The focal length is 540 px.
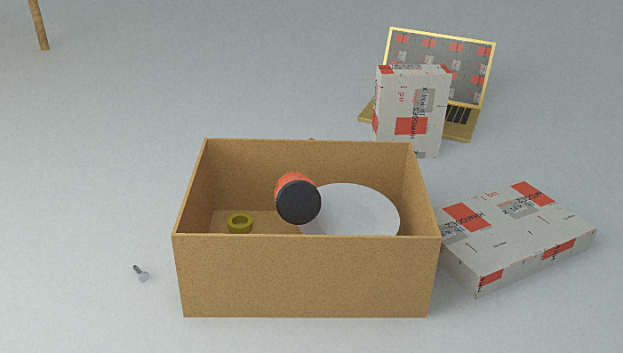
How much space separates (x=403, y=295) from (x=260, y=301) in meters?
0.231

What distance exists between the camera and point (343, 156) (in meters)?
1.062

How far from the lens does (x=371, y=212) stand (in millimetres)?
1000

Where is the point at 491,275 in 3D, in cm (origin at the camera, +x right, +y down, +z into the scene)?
(30.8, 16.9, 90.6)

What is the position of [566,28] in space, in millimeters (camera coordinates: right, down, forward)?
(1111, -642, 2312)

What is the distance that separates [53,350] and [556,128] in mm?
1332

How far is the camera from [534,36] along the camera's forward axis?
2.202 m

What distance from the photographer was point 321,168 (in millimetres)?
1076

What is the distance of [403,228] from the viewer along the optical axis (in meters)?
1.087

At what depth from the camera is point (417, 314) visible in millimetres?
883

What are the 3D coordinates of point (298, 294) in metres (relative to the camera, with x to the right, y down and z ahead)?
(-0.021, 0.189, 0.857)

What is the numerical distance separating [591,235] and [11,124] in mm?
1405

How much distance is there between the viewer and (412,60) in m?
1.611

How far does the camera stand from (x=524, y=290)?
0.946 m

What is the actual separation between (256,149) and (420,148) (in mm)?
461

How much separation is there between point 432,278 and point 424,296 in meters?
0.040

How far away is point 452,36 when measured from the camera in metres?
1.563

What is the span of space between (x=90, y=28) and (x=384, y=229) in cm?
164.6
